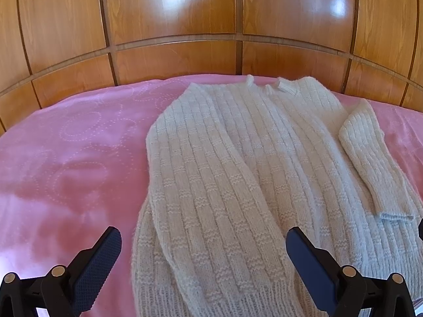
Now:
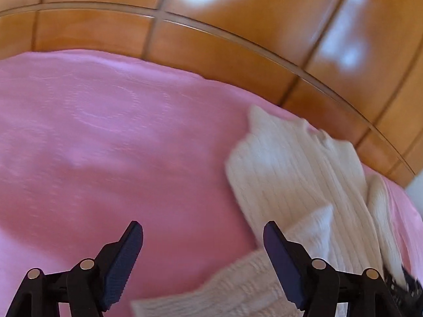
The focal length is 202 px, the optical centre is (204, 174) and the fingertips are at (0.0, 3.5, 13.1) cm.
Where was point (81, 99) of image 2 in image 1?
[68, 128]
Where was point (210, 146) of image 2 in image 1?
[144, 127]
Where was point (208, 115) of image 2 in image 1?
[150, 107]
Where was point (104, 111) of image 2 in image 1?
[80, 130]
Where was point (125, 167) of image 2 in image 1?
[87, 156]
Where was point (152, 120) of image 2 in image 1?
[108, 124]
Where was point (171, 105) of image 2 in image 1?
[123, 110]
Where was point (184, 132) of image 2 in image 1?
[127, 124]
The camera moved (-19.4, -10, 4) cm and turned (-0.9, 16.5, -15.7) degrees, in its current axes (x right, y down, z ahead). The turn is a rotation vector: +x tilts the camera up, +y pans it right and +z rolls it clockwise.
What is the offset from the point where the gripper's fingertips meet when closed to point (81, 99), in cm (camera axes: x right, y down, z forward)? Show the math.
Same point in image 1: (68, 128)
Lens distortion: too large to triangulate
Depth by eye ~ 25.2 cm
Right of the camera ~ -18.8 cm
Down from the camera ~ -11.5 cm
From the fingertips = (right, down, depth) - fingertips = (-18.8, -11.5, 25.2) - (0.0, 3.5, 13.1) = (-18.8, -15.0, 12.1) cm
Would closing now pinch that exact spot? no
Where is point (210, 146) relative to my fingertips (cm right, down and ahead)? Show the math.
Same point in image 1: (144, 127)
Lens distortion: small
With the camera's turn undone = (144, 127) rotated by (0.9, -16.5, 15.7) degrees = (92, 92)
Shift in x = 92 - 210 = -118 px
Pixels from centre = 92 - 204 = -112 px
Depth = (focal length * move right - pixels from centre * move ahead) / shift = (202 * (-19.4) - (-112) * 4) / (-118) = (-3918.8 - (-448)) / (-118) = -3470.8 / (-118) = 29.4 cm
Right of the camera = (x - centre x) * depth / focal length = (210 - 204) * 29.4 / 202 = 0.9 cm
Down from the camera = (y - centre y) * depth / focal length = (146 - 174) * 29.4 / 202 = -4.1 cm
From the fingertips = (right, down, depth) - fingertips = (0.9, -4.1, 29.4) - (0.0, 3.5, 13.1) = (0.9, -7.6, 16.3) cm
Would closing now pinch that exact spot? no
